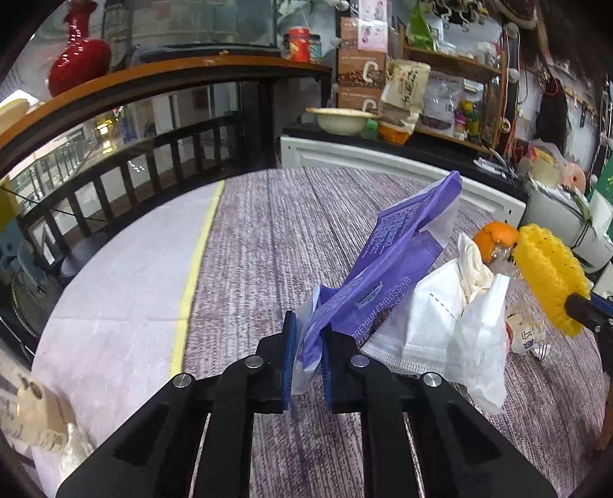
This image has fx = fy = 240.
Q1. Give a pixel on a cream bowl, and its distance along the optical axis in inches.
A1. column 340, row 118, 23 inches

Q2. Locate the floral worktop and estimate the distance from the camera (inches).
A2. Not in the image

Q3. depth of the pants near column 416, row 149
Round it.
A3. Not in the image

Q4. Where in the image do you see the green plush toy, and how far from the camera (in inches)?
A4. Not in this picture

Q5. Depth to the spot at column 267, row 117, please. Round it.
A5. Around 43 inches

Q6. ok so the spot at column 408, row 366 and the spot at column 266, row 140, which one is further away from the camera in this shot
A6. The spot at column 266, row 140

